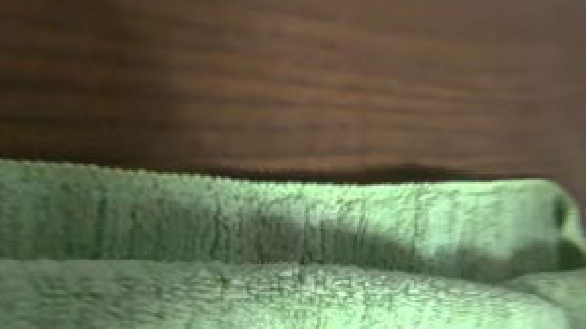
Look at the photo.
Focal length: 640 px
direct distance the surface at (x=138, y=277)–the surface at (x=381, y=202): 9 cm
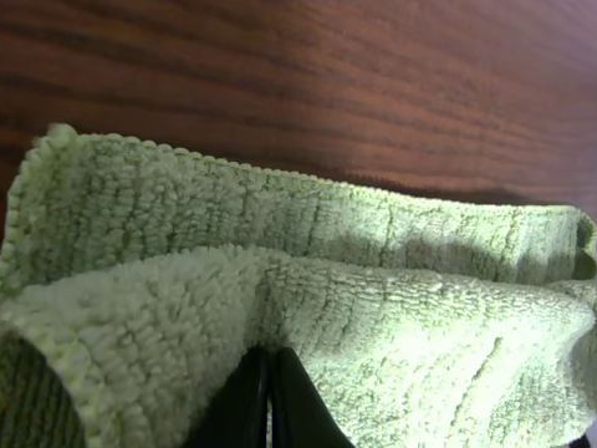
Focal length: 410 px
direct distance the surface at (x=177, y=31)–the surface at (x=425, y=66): 8 cm
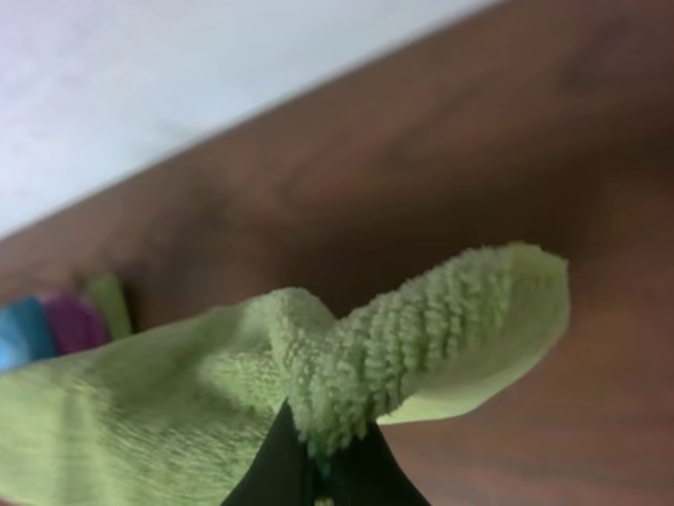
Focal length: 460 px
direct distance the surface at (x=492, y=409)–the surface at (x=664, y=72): 22 cm
